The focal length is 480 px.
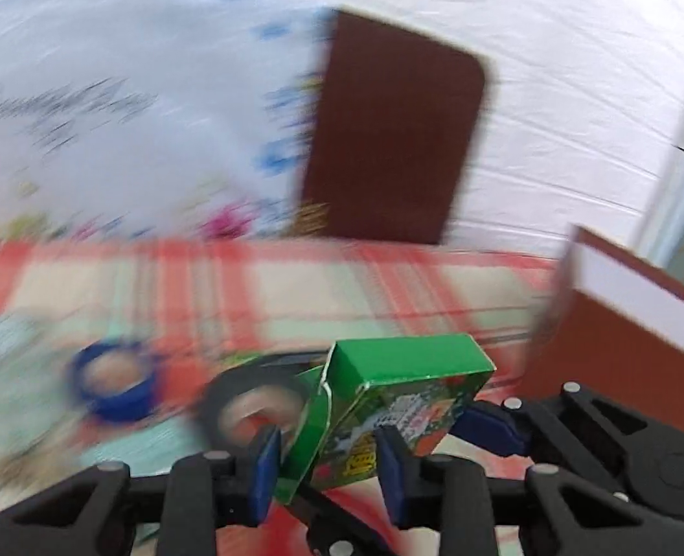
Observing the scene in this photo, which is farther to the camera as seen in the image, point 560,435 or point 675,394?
point 675,394

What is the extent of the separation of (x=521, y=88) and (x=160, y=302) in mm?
488

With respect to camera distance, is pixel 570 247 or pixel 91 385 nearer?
pixel 91 385

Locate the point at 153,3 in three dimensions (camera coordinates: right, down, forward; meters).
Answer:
(-0.157, -0.240, 0.344)

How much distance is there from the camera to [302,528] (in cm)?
22.1

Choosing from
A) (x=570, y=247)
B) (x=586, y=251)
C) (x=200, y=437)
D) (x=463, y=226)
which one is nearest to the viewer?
(x=200, y=437)

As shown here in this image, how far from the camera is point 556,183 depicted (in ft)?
2.152

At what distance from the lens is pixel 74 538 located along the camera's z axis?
0.195 ft

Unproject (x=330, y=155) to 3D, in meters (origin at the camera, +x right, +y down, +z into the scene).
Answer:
(-0.012, -0.125, 0.483)

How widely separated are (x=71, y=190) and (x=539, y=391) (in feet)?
1.452

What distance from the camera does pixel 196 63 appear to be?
38.7 centimetres

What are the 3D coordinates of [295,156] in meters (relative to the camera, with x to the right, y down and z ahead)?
(-0.046, -0.122, 0.471)

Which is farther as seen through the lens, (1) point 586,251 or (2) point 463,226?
(2) point 463,226

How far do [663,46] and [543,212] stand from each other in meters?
0.369

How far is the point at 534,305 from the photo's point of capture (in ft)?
1.649

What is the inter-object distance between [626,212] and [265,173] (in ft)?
2.132

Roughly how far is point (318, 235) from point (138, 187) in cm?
19.9

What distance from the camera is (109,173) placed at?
1.327ft

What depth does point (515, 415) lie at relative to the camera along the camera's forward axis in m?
0.175

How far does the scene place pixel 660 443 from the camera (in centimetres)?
14.3

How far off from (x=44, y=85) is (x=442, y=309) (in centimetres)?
41.9

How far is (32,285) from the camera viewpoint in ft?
1.068

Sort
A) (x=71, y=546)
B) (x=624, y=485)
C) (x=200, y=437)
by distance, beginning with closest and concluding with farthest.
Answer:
(x=71, y=546) < (x=624, y=485) < (x=200, y=437)
